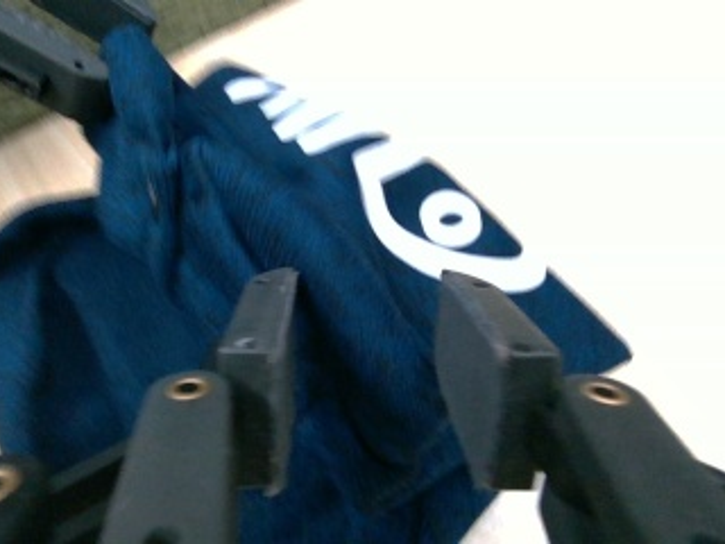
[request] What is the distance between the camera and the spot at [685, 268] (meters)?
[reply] The spot at [685, 268] sits about 0.21 m away.
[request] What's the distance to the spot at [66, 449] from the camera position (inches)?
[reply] 6 in from the camera.
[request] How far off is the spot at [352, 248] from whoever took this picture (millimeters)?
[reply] The depth is 143 mm.
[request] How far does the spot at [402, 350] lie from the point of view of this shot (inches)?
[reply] Approximately 5 in.
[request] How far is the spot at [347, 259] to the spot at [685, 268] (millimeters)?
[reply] That's roughly 147 mm.
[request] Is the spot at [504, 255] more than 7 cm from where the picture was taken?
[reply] yes
